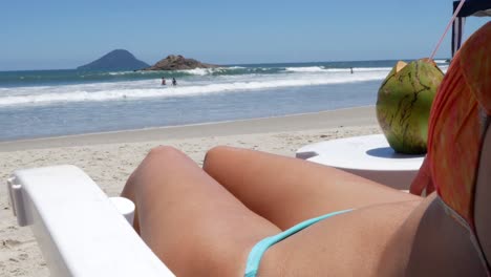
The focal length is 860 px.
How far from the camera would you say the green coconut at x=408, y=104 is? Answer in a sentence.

Measured from the camera, the green coconut at x=408, y=104 is 6.4 feet away.

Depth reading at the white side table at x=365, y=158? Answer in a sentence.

The distance from the camera to the white side table at x=365, y=158 is 6.4 feet.

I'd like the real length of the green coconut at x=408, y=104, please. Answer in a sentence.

The longest visible dimension of the green coconut at x=408, y=104 is 0.7 feet.

